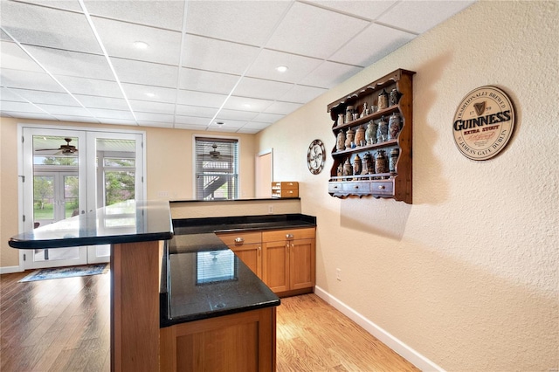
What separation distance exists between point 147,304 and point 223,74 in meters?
2.33

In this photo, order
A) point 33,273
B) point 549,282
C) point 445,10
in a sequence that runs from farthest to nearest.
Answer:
point 33,273
point 445,10
point 549,282

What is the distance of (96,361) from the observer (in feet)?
6.98

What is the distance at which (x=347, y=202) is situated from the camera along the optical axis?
281 centimetres

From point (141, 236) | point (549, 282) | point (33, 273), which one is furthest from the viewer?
point (33, 273)

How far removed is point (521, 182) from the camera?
4.62ft

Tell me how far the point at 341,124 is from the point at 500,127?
138 cm

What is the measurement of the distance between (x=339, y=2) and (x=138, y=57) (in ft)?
5.56

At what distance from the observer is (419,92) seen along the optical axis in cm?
201

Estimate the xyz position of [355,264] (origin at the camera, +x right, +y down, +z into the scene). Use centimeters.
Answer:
(77, 78, 266)

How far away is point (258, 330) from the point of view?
1119 mm

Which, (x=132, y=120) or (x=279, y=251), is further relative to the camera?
(x=132, y=120)

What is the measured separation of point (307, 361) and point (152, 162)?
429 cm

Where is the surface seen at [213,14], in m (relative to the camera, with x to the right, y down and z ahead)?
(-0.43, -1.11, 1.72)

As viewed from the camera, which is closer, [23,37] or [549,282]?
[549,282]

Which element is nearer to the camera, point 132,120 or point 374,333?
point 374,333

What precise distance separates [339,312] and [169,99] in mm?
3237

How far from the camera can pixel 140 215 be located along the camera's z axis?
1428 mm

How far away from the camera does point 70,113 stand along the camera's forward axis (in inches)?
158

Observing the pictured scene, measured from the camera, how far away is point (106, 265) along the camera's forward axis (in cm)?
463

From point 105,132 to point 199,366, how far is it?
487 centimetres

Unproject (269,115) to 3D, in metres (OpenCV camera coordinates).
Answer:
(-0.16, -1.10, 4.18)

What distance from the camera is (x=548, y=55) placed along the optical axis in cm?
130
